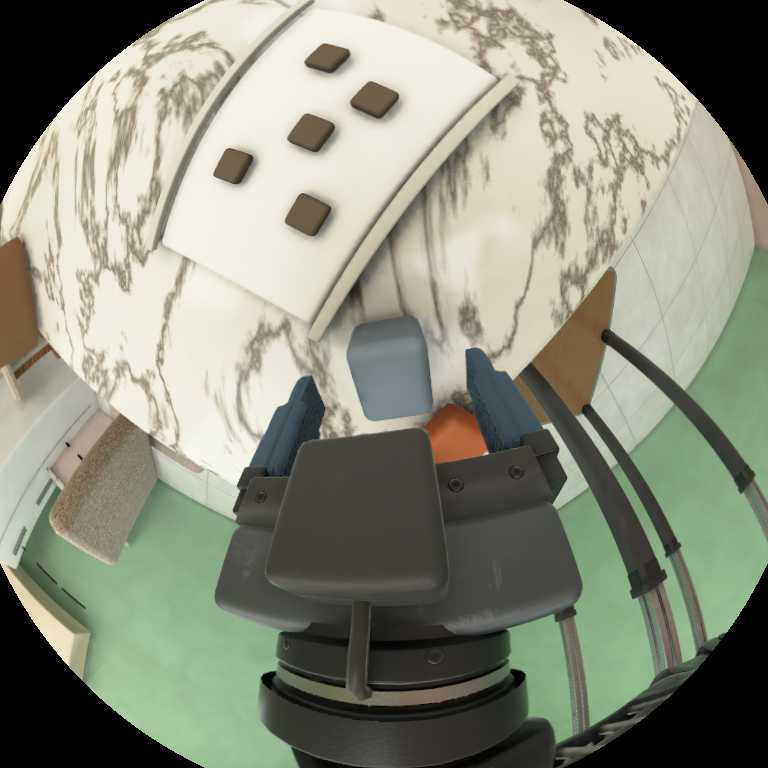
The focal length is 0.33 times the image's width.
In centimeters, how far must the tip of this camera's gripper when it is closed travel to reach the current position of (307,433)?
6.0

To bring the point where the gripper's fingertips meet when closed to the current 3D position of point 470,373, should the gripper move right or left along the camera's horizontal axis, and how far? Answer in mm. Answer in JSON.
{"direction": "right", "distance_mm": 45}

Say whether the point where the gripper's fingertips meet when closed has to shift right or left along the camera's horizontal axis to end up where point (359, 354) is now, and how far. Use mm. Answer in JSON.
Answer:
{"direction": "left", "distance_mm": 18}

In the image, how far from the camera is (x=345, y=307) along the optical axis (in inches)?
7.09

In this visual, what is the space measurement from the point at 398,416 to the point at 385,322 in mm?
65

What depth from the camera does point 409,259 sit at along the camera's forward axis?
160mm

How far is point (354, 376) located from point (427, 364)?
4.5 cm

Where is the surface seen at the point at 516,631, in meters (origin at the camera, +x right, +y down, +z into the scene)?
(1.314, 2.454, 1.419)

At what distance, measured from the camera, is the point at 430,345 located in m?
0.197

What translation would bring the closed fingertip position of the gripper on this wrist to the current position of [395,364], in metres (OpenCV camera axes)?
(0.003, -0.009, -0.008)

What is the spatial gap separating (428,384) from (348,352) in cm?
5.4

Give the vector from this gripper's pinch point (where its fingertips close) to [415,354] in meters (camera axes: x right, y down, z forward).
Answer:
(0.014, -0.015, -0.012)

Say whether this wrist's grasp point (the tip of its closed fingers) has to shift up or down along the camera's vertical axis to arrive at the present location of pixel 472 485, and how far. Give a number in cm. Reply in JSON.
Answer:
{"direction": "down", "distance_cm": 3.0}

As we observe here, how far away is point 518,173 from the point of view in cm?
11.8

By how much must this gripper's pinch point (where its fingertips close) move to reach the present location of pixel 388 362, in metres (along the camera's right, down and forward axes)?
(-0.002, -0.010, -0.009)

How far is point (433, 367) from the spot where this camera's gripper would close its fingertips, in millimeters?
63

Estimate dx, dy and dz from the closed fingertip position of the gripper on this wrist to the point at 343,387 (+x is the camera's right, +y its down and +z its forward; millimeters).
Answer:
(-39, 5, 62)

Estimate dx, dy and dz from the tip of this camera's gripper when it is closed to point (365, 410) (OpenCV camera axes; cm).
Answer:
(-1.7, 2.0, 1.3)

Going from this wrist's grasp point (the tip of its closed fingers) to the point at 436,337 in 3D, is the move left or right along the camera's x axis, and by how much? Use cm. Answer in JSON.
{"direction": "right", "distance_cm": 3.7}

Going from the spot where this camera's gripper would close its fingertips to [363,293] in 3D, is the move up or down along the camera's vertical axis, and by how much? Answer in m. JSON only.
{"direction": "up", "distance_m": 0.063}
